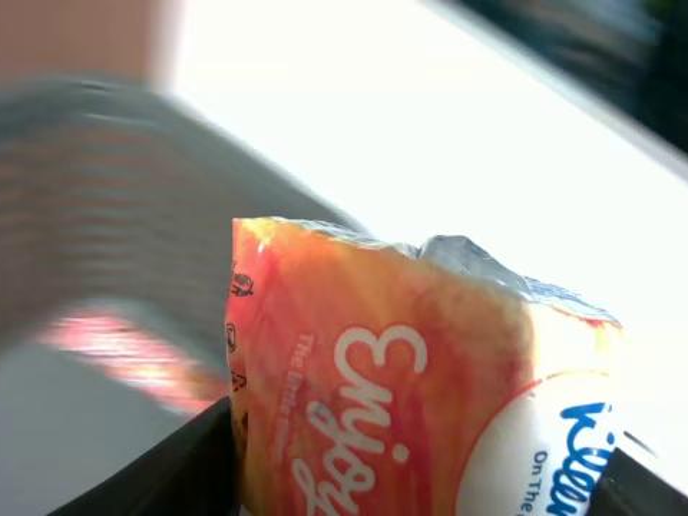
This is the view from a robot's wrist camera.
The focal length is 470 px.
Depth reading at the spot at pixel (205, 384)?
A. 0.957 m
B. 1.882 m
C. 0.487 m
D. 3.702 m
C
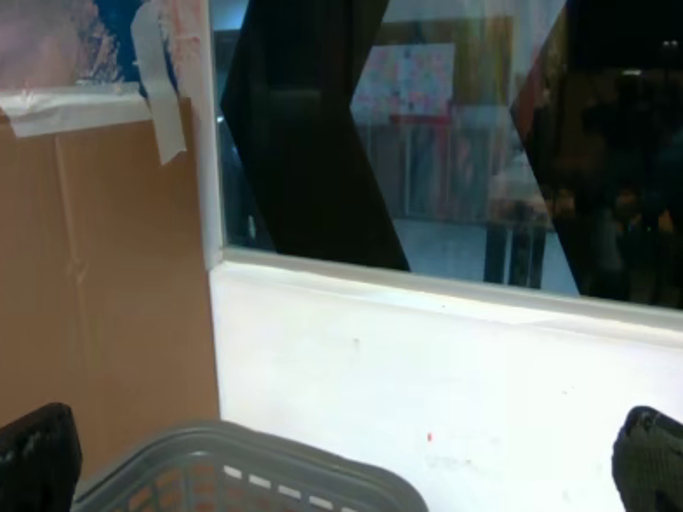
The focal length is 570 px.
Depth reading at the spot at pixel (65, 134)?
A. 1.318 m
B. 2.887 m
C. 0.602 m
C
